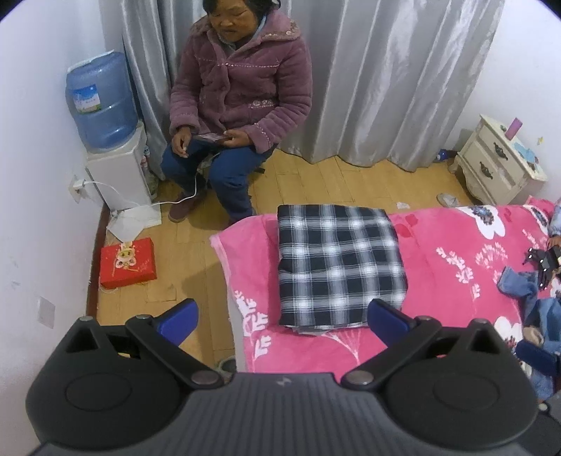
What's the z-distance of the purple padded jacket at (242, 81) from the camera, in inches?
The depth is 28.0 in.
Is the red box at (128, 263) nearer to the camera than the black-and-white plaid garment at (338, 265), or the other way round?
The nearer one is the black-and-white plaid garment.
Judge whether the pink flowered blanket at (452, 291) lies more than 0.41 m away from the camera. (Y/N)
Y
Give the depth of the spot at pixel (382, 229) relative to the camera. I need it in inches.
I'd say 20.9 in.
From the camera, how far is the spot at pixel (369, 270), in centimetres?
I'd estimate 47.6 cm.
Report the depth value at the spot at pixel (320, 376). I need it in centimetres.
Approximately 6.2 cm.
